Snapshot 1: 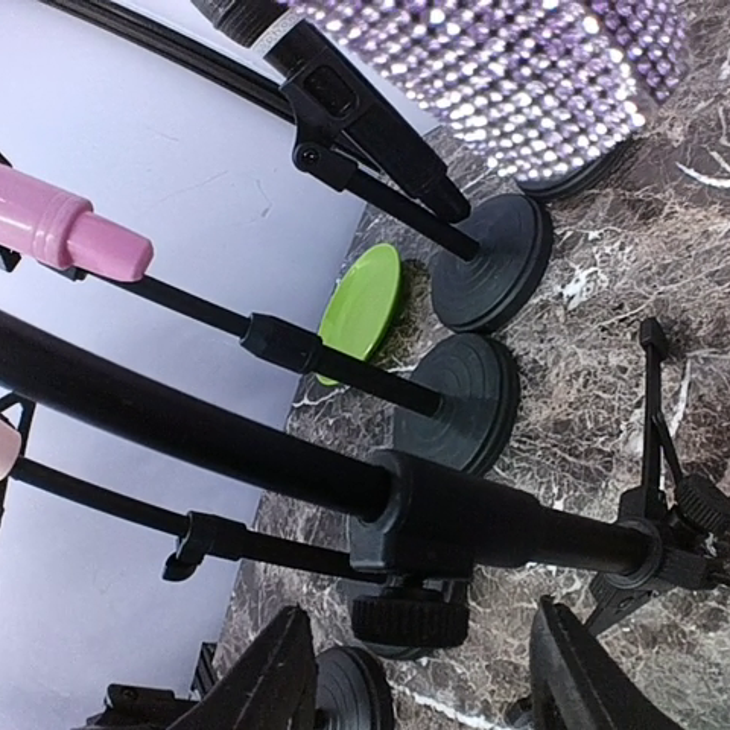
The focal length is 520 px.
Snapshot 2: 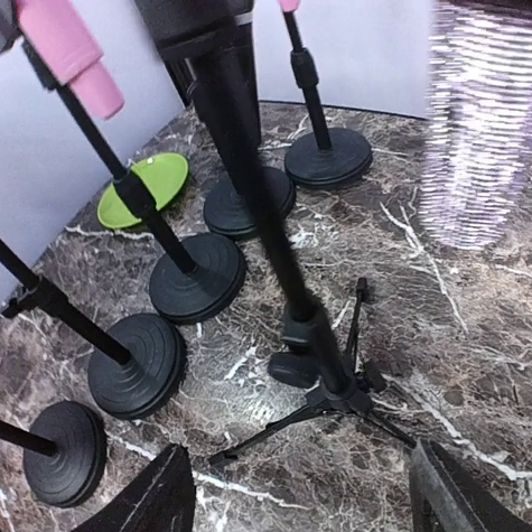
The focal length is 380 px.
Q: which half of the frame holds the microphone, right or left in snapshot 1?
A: left
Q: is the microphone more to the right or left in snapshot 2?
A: left
